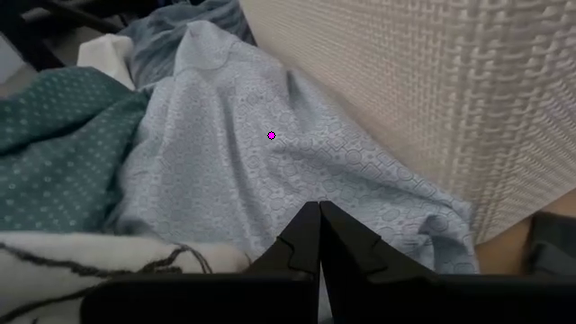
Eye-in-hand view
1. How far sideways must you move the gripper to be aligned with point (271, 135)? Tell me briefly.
Estimate: 2.1 cm left.
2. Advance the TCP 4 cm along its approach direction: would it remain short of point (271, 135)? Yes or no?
yes
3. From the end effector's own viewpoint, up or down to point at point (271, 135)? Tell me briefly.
Should be up.
